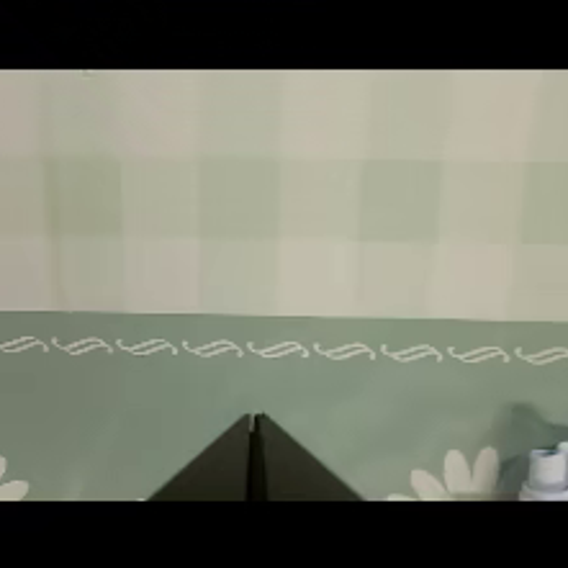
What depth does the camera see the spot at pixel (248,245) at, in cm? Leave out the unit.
31.4
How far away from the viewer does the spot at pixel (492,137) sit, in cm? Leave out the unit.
30.6
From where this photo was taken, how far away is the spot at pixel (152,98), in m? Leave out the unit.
0.296
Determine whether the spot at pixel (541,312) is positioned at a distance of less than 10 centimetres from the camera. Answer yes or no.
no
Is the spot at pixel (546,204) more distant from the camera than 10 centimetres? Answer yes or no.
yes
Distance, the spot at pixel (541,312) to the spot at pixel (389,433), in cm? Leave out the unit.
10.5
